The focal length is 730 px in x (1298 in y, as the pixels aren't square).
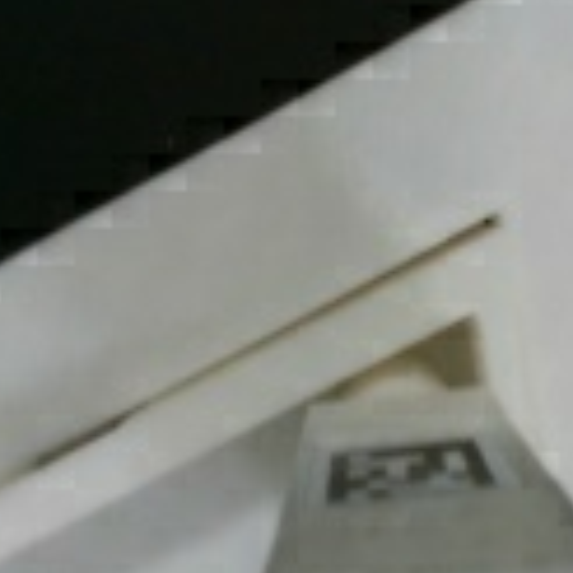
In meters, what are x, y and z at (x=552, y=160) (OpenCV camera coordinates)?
(0.044, -0.012, 0.119)

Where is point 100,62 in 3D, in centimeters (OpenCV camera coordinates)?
(-3.8, -2.6, 15.9)

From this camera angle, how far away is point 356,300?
126mm

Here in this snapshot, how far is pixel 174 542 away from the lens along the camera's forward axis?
0.161 metres

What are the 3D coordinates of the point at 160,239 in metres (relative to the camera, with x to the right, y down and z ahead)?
(-0.021, -0.004, 0.131)

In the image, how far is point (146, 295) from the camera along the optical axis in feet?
0.433

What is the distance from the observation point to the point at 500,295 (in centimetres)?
12.2

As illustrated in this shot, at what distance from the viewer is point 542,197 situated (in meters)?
0.119

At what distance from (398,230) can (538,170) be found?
2.4cm

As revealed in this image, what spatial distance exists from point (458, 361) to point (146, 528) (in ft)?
0.237

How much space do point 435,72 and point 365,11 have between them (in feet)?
0.104

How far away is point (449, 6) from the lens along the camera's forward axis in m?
0.146

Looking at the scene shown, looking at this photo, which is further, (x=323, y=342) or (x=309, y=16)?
(x=309, y=16)

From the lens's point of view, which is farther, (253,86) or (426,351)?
(253,86)

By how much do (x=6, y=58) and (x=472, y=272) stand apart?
10.0 cm

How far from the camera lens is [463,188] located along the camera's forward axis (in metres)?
0.122

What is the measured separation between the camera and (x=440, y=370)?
13.1 centimetres

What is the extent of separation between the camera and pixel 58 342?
136 millimetres

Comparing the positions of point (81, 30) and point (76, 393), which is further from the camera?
point (81, 30)
